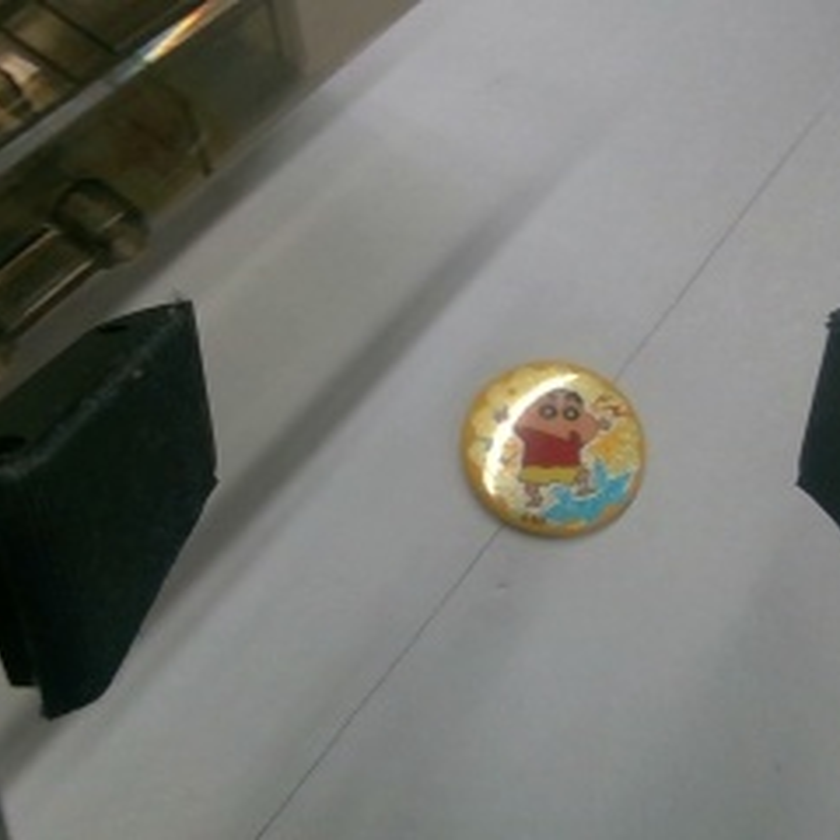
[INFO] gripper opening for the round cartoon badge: 0.043 m.
